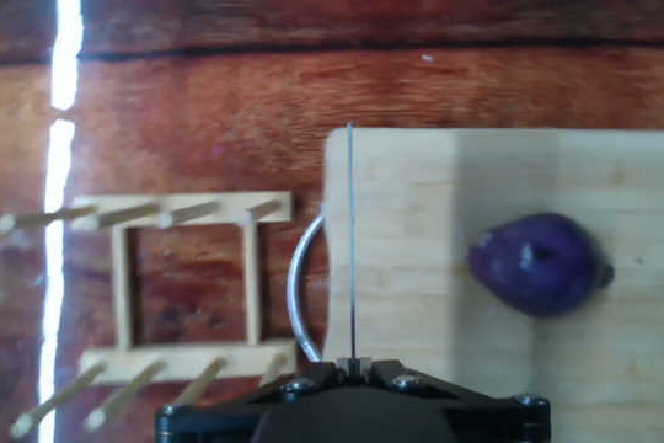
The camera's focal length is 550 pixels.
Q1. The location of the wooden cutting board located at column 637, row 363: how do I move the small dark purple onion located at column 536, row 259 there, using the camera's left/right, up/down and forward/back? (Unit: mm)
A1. right by 81 millimetres; down by 77 millimetres; forward by 31 millimetres

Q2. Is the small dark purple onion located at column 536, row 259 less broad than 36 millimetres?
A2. no

